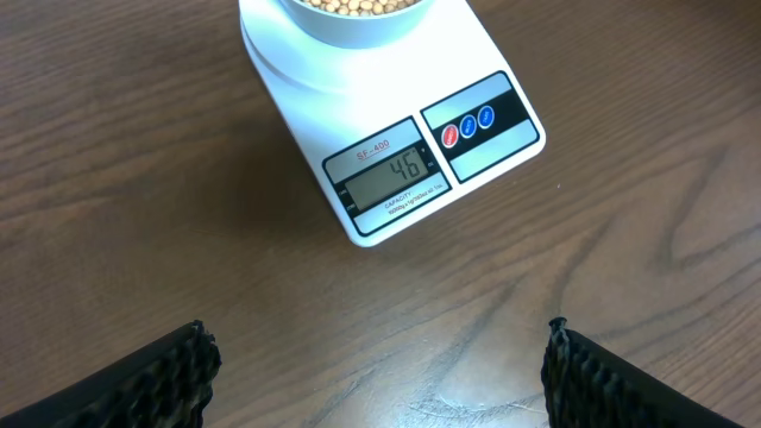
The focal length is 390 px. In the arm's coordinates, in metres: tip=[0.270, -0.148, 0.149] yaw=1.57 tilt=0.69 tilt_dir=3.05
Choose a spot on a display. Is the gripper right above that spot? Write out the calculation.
Display: pixel (400, 171)
Where the gripper would land: (363, 322)
Offset right in the picture ≈ 0.021 m
Offset up in the picture ≈ 0.094 m
Picture right, in the arm's axes = (cos(yaw), sin(yaw)) = (cos(1.57), sin(1.57)) = (0.001, 1.000)
Picture up, in the arm's axes = (-sin(yaw), cos(yaw)) = (-1.000, 0.001)
Move = offset right × picture right + offset up × picture up = 0.021 × (0.001, 1.000) + 0.094 × (-1.000, 0.001) = (-0.094, 0.021) m
Target = tip + move = (0.270, -0.148) + (-0.094, 0.021) = (0.176, -0.127) m
Length of the move = √((-0.094)² + 0.021²) = 0.096 m
Lined up (within 0.02 m)? 0.096 ≥ 0.02, so no
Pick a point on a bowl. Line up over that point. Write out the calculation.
Bowl: pixel (341, 30)
Where the gripper would land: (363, 322)
Offset right in the picture ≈ -0.016 m
Offset up in the picture ≈ 0.155 m
Picture right, in the arm's axes = (cos(yaw), sin(yaw)) = (cos(1.57), sin(1.57)) = (0.001, 1.000)
Picture up, in the arm's axes = (-sin(yaw), cos(yaw)) = (-1.000, 0.001)
Move = offset right × picture right + offset up × picture up = -0.016 × (0.001, 1.000) + 0.155 × (-1.000, 0.001) = (-0.155, -0.016) m
Target = tip + move = (0.270, -0.148) + (-0.155, -0.016) = (0.115, -0.164) m
Length of the move = √((-0.155)² + (-0.016)²) = 0.156 m
Lined up before moving (within 0.02 m)? 0.156 ≥ 0.02, so no
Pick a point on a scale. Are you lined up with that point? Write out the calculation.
Scale: pixel (408, 113)
Where the gripper would land: (363, 322)
Offset right in the picture ≈ 0.026 m
Offset up in the picture ≈ 0.133 m
Picture right, in the arm's axes = (cos(yaw), sin(yaw)) = (cos(1.57), sin(1.57)) = (0.001, 1.000)
Picture up, in the arm's axes = (-sin(yaw), cos(yaw)) = (-1.000, 0.001)
Move = offset right × picture right + offset up × picture up = 0.026 × (0.001, 1.000) + 0.133 × (-1.000, 0.001) = (-0.133, 0.026) m
Target = tip + move = (0.270, -0.148) + (-0.133, 0.026) = (0.137, -0.122) m
Length of the move = √((-0.133)² + 0.026²) = 0.136 m
Lined up (within 0.02 m)? 0.136 ≥ 0.02, so no
